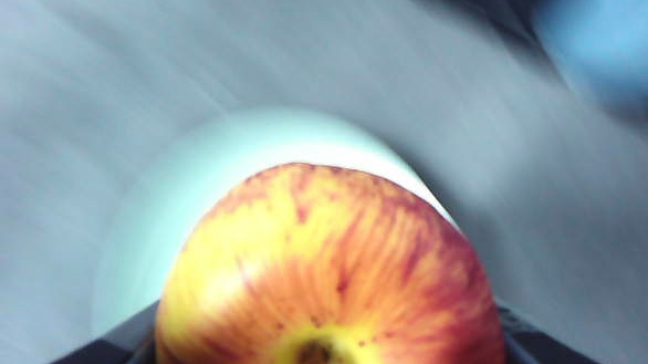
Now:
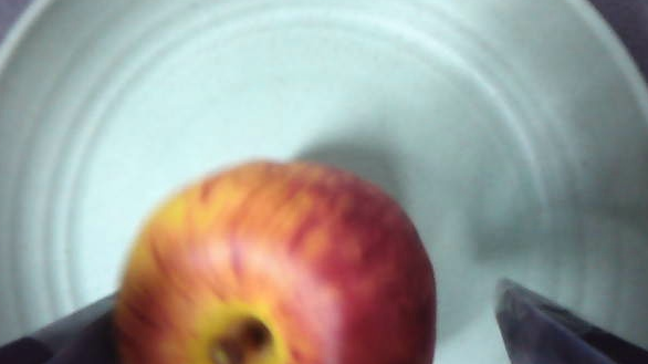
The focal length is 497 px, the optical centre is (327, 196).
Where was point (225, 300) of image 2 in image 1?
moved
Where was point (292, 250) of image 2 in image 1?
moved
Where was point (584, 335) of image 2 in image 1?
on the gripper
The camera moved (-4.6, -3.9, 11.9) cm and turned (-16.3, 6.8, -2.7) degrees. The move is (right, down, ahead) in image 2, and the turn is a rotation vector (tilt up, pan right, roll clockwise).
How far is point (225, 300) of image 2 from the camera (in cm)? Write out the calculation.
Same point in image 1: it moved, so can't triangulate
Estimated depth ≈ 8.6 cm
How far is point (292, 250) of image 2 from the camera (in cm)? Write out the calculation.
Same point in image 1: it moved, so can't triangulate
Estimated depth ≈ 8.4 cm
